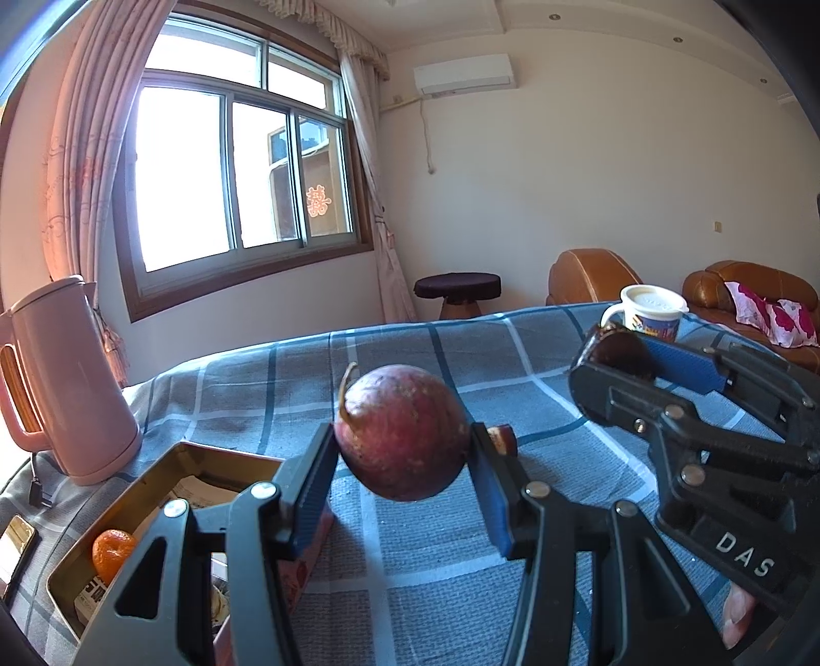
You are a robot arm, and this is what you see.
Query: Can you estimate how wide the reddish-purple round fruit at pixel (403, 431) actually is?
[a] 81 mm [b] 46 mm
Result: b
